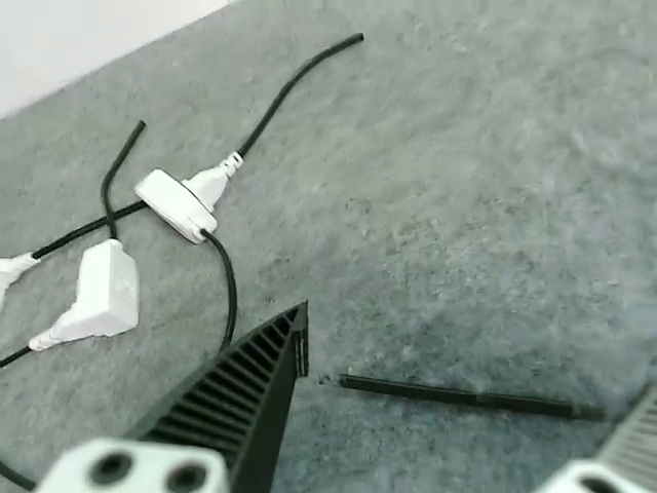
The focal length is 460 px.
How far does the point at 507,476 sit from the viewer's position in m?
0.16

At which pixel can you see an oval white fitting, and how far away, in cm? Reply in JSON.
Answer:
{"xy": [176, 201], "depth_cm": 26.2}

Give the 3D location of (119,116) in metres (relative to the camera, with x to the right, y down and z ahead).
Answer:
(-0.170, -0.107, 0.380)

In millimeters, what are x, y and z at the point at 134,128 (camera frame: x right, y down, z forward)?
(-148, -90, 355)

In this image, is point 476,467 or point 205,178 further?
point 205,178

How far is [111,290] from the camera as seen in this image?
250mm

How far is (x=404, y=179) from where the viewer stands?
0.795 ft

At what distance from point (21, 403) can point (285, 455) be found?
175 millimetres

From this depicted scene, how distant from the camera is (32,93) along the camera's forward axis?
447mm

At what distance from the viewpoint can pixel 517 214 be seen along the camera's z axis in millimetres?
209

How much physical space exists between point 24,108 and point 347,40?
341 millimetres

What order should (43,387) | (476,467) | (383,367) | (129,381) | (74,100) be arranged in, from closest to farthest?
(476,467)
(383,367)
(129,381)
(43,387)
(74,100)

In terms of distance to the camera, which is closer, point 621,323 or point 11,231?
point 621,323

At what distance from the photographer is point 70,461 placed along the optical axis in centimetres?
7.1

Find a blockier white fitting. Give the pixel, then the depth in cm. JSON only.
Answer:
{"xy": [102, 293], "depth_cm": 24.7}

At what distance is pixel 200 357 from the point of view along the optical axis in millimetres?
236

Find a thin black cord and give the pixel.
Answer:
(453, 396)

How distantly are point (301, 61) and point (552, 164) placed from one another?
0.19 metres

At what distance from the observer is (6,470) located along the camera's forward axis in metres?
0.24

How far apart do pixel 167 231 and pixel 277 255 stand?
8.5 centimetres
